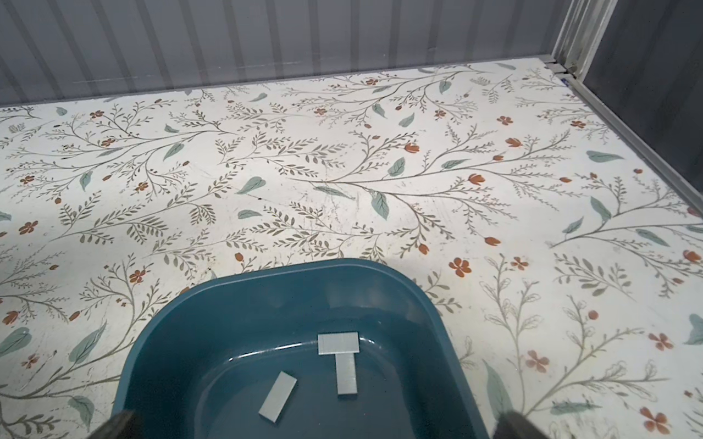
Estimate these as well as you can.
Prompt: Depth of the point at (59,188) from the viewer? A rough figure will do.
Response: Roughly 14 in from the viewpoint.

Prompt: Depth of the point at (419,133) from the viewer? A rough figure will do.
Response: Roughly 17 in from the viewpoint.

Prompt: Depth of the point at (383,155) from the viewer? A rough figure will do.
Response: Roughly 16 in from the viewpoint.

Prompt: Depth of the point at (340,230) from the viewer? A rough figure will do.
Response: Roughly 13 in from the viewpoint.

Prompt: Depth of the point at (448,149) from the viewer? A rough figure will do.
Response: Roughly 16 in from the viewpoint.

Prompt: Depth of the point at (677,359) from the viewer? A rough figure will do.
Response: Roughly 10 in from the viewpoint.

